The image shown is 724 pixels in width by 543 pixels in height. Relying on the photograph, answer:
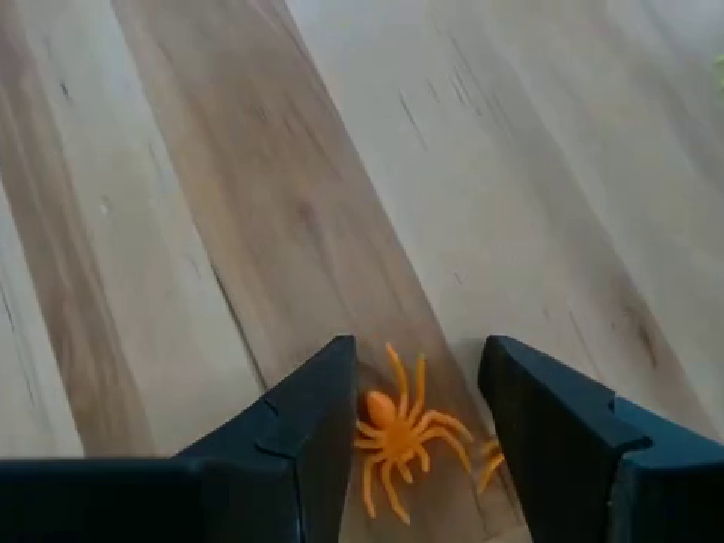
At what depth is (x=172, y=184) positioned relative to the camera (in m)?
0.12

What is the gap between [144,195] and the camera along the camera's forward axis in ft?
0.41

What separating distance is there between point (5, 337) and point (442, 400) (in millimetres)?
107

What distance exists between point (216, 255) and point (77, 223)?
3.8 centimetres

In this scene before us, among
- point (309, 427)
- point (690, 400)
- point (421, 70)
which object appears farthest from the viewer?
point (421, 70)

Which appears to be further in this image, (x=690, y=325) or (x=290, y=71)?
(x=290, y=71)

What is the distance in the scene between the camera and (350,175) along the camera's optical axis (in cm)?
11.8

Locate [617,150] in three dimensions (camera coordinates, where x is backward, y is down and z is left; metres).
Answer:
(-0.111, -0.028, -0.059)

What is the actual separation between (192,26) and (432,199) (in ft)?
0.26

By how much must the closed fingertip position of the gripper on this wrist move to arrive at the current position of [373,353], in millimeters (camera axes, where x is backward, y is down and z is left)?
(-2, 0, 13)

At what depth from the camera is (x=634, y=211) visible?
108mm

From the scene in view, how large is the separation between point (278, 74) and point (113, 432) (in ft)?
0.31

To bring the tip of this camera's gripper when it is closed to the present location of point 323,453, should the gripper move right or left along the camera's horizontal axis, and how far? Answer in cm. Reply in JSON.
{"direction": "left", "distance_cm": 2.1}

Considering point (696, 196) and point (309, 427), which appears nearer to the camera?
point (309, 427)

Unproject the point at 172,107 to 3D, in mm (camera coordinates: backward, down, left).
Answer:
(-127, -42, 48)

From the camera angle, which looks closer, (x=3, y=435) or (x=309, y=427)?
(x=309, y=427)

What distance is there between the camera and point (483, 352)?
107 mm

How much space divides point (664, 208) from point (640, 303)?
0.02 meters

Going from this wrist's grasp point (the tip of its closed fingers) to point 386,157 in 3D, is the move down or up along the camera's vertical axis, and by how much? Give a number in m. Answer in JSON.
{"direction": "up", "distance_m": 0.046}

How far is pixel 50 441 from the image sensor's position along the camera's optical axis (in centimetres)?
11.7

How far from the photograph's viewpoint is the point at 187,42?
0.427 ft

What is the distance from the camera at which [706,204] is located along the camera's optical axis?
10.6cm

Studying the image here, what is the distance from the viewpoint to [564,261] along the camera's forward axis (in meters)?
0.11

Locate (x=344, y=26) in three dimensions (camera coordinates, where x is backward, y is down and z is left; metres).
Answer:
(-0.125, -0.062, 0.004)

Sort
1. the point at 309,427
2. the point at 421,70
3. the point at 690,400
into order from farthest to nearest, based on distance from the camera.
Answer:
1. the point at 421,70
2. the point at 690,400
3. the point at 309,427

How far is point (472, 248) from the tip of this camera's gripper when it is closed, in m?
0.03

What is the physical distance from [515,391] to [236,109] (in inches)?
3.70
